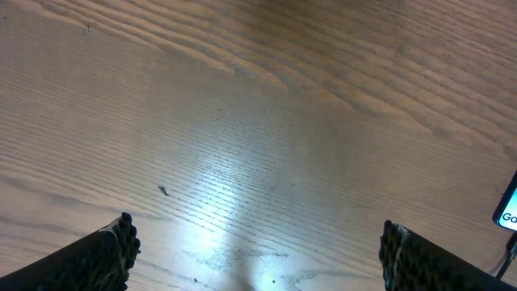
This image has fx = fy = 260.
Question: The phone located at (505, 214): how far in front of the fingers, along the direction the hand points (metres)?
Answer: 0.156 metres from the fingertips.

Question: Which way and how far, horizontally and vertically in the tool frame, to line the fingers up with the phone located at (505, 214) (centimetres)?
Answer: Go 27.3 centimetres right and 12.4 centimetres down.

